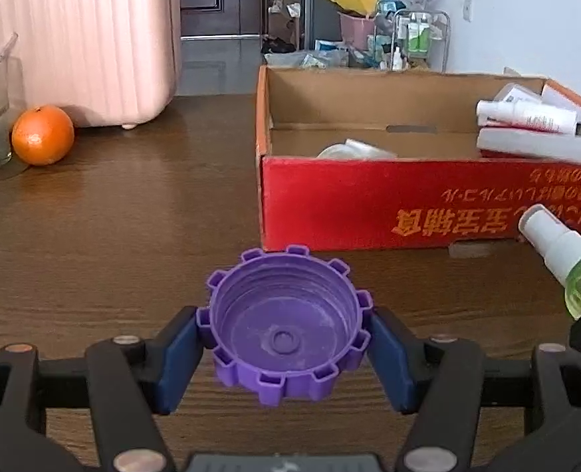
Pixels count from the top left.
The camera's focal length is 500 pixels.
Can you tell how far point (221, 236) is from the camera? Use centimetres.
35.3
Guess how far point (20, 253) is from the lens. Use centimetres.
32.7
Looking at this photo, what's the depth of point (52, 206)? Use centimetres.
38.3
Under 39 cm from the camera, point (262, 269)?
Yes
